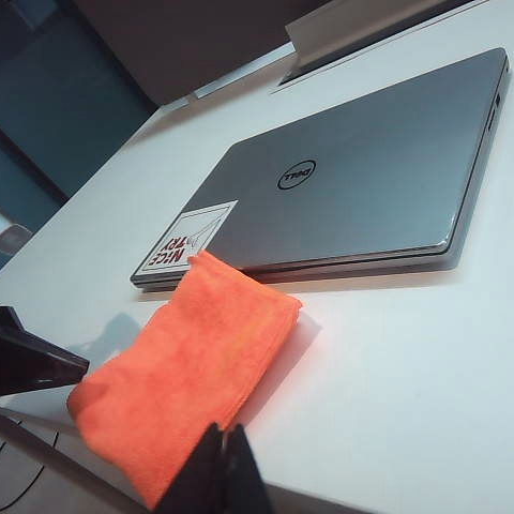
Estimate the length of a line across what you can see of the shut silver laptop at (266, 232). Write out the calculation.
Actual size ≈ 32.2 cm
Edges: (132, 282), (488, 152)
Size in pixels = √((488 - 132)² + (282 - 152)²) = 379 px
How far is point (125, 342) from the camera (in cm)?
42.0
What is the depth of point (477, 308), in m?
0.248
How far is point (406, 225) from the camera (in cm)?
29.9
